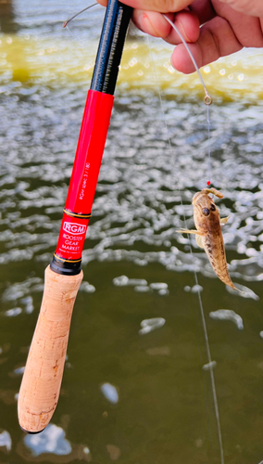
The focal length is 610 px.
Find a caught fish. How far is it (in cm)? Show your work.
Position in the image: (210, 232)
Edges: (201, 190), (231, 288)
Apparent size = √((231 − 201)² + (288 − 190)²) = 102 px
Real size ≈ 8.3 cm
Distance = focal length × real size / apparent size = 610 × 8.3 / 102 = 49.6 cm
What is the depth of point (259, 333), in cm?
73.0
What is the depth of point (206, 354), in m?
0.701
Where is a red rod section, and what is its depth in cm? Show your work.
Position in the image: (84, 177)
Edges: (66, 261), (101, 94)
Apparent size = √((101 − 66)² + (261 − 94)²) = 171 px
Real size ≈ 12.7 cm
Distance = focal length × real size / apparent size = 610 × 12.7 / 171 = 45.3 cm
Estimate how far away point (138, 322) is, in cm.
73.9
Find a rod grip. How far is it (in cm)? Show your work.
Position in the image: (47, 353)
Edges: (31, 432), (64, 277)
Apparent size = √((64 − 31)² + (432 − 277)²) = 158 px
Real size ≈ 12.9 cm
Distance = focal length × real size / apparent size = 610 × 12.9 / 158 = 49.8 cm
